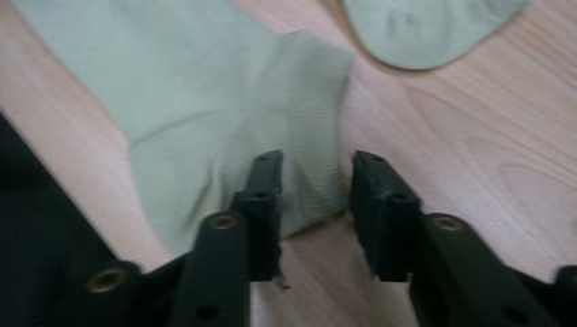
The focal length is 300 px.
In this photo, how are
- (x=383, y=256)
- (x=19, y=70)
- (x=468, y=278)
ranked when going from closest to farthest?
(x=468, y=278) < (x=383, y=256) < (x=19, y=70)

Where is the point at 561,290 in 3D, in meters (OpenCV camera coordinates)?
(0.054, 0.025, 0.058)

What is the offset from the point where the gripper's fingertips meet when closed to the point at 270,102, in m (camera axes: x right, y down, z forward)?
(-0.016, -0.030, 0.003)

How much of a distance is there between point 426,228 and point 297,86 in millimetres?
70

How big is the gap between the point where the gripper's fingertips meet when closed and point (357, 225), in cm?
2.4

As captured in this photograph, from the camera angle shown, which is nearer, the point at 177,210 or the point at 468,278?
the point at 468,278

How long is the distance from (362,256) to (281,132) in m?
0.054

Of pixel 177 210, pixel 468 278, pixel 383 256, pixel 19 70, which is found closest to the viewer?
pixel 468 278

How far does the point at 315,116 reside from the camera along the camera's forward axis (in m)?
0.109

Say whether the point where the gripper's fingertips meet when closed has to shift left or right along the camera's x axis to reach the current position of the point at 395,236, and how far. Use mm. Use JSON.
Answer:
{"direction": "right", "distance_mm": 18}

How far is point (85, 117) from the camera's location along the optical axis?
125 millimetres

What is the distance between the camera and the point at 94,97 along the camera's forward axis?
0.127 meters

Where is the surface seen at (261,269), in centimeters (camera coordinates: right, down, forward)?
(-0.7, 2.7, 7.6)

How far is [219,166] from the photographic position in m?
0.107

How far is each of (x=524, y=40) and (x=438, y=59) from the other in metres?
0.037

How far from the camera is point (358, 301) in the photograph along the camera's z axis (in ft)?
0.339

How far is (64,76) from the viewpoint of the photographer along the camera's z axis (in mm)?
130

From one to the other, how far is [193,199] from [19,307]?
0.308 feet

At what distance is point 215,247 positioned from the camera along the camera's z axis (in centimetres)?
6.2

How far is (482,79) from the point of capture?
0.394ft

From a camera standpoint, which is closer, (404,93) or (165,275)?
(165,275)

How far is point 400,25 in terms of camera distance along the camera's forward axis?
12.8cm

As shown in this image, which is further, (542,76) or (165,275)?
(542,76)

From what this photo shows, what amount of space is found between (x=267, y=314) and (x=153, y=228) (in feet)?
0.174

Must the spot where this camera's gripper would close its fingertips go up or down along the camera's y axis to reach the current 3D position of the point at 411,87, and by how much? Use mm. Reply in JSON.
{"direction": "up", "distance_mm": 37}

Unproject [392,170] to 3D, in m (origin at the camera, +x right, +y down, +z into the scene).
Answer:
(0.029, 0.002, 0.082)
